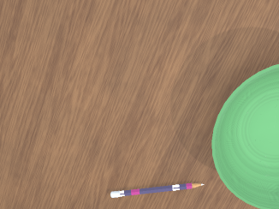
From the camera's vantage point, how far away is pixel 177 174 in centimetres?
35.4

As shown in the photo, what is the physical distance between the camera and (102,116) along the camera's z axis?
13.68 inches

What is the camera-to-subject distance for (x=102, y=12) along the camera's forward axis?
12.55 inches

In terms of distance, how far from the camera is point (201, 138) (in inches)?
13.35

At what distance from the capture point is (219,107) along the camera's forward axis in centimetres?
32.7

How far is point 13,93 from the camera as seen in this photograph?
354 mm

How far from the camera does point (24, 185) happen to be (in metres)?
0.383

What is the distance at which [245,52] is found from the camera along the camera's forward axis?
309 mm
